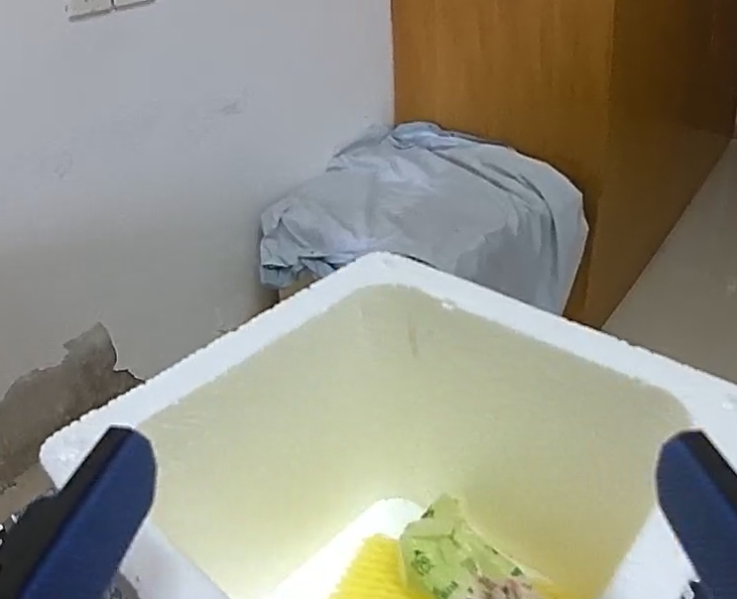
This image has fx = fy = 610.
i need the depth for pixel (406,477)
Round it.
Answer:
30 centimeters
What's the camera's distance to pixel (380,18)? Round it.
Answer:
141 centimeters
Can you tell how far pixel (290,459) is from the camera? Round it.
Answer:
25 centimeters
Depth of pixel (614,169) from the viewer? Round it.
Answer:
134 centimeters
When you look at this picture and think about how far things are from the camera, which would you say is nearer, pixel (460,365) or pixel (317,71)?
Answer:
pixel (460,365)
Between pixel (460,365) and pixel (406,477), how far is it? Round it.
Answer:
8 centimeters
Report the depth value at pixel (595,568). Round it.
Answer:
24 centimeters
